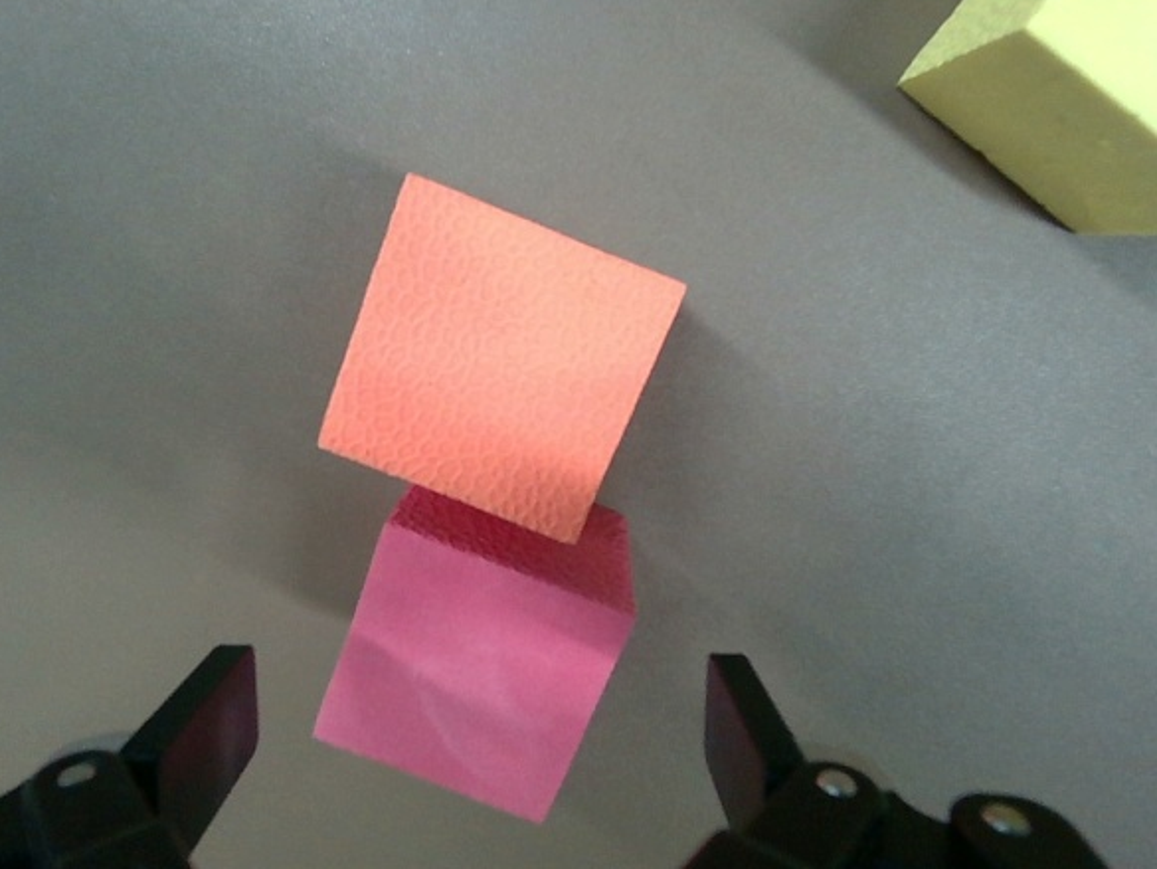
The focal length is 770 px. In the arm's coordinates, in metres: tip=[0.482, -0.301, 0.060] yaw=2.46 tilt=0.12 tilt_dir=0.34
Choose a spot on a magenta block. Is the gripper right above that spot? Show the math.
Magenta block: pixel (491, 626)
Spot straight below the gripper: (487, 668)
Error right in the picture ≈ 0.002 m
Error up in the picture ≈ 0.010 m
Picture right, in the arm's axes = (cos(yaw), sin(yaw)) = (cos(2.46), sin(2.46)) = (-0.777, 0.630)
Picture up, in the arm's axes = (-sin(yaw), cos(yaw)) = (-0.630, -0.777)
Move = error right * picture right + error up * picture up = 0.002 * (-0.777, 0.630) + 0.010 * (-0.630, -0.777) = (-0.008, -0.007) m
Goal = tip + move = (0.482, -0.301) + (-0.008, -0.007) = (0.474, -0.308) m
Length of the move = sqrt((-0.008)^2 + (-0.007)^2) = 0.011 m
Lined up (within 0.02 m)? 0.011 < 0.02, so yes
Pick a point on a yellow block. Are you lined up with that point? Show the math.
Yellow block: pixel (1041, 68)
Spot straight below the gripper: (487, 668)
Error right in the picture ≈ 0.112 m
Error up in the picture ≈ 0.126 m
Picture right, in the arm's axes = (cos(yaw), sin(yaw)) = (cos(2.46), sin(2.46)) = (-0.777, 0.630)
Picture up, in the arm's axes = (-sin(yaw), cos(yaw)) = (-0.630, -0.777)
Move = error right * picture right + error up * picture up = 0.112 * (-0.777, 0.630) + 0.126 * (-0.630, -0.777) = (-0.166, -0.027) m
Goal = tip + move = (0.482, -0.301) + (-0.166, -0.027) = (0.316, -0.328) m
Length of the move = sqrt((-0.166)^2 + (-0.027)^2) = 0.168 m
Lined up (within 0.02 m)? 0.168 >= 0.02, so no
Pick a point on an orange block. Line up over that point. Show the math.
Orange block: pixel (505, 345)
Spot straight below the gripper: (487, 668)
Error right in the picture ≈ 0.007 m
Error up in the picture ≈ 0.074 m
Picture right, in the arm's axes = (cos(yaw), sin(yaw)) = (cos(2.46), sin(2.46)) = (-0.777, 0.630)
Picture up, in the arm's axes = (-sin(yaw), cos(yaw)) = (-0.630, -0.777)
Move = error right * picture right + error up * picture up = 0.007 * (-0.777, 0.630) + 0.074 * (-0.630, -0.777) = (-0.052, -0.053) m
Goal = tip + move = (0.482, -0.301) + (-0.052, -0.053) = (0.430, -0.354) m
Length of the move = sqrt((-0.052)^2 + (-0.053)^2) = 0.074 m
Already lined up (within 0.02 m)? 0.074 >= 0.02, so no
